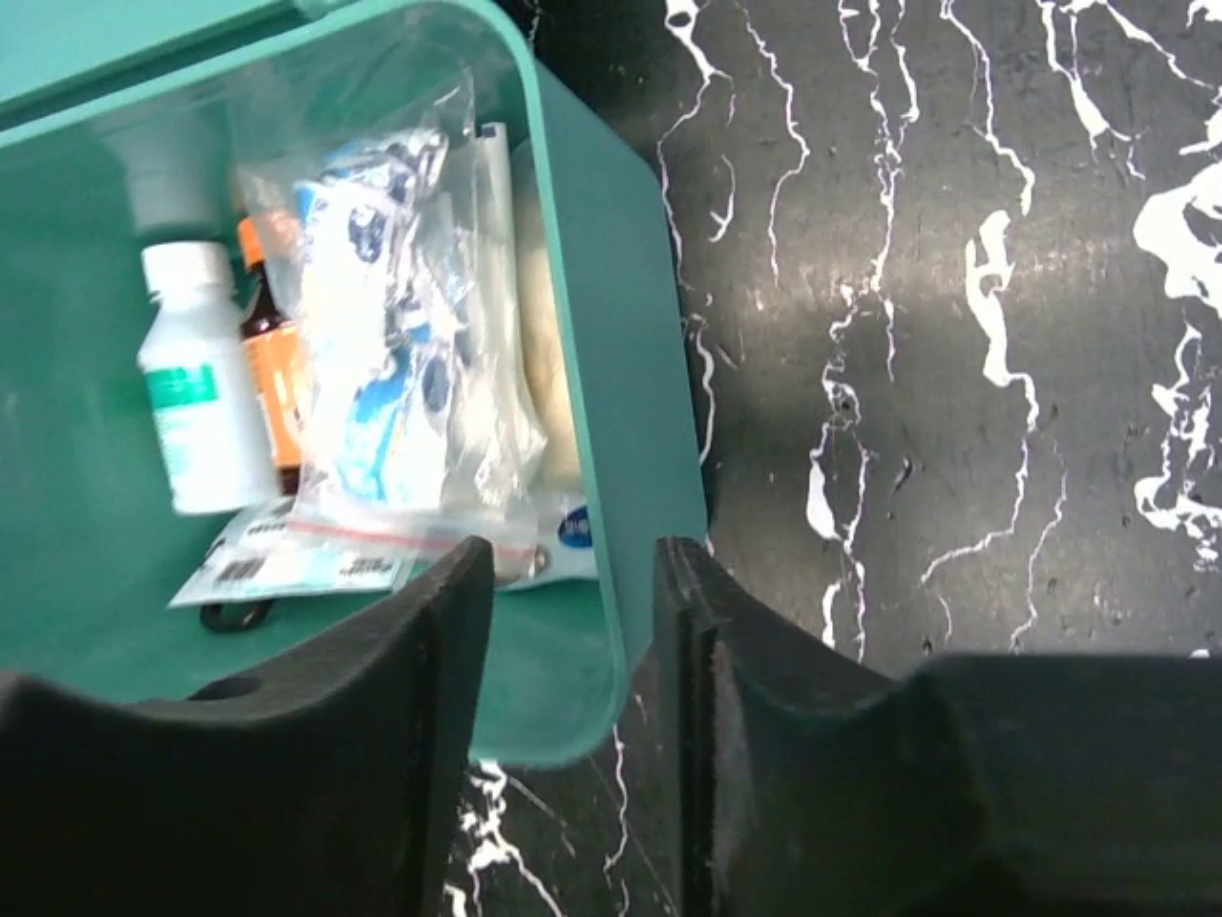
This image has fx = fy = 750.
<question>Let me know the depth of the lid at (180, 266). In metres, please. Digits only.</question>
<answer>0.271</answer>
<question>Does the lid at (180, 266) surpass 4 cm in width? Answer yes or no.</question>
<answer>No.</answer>
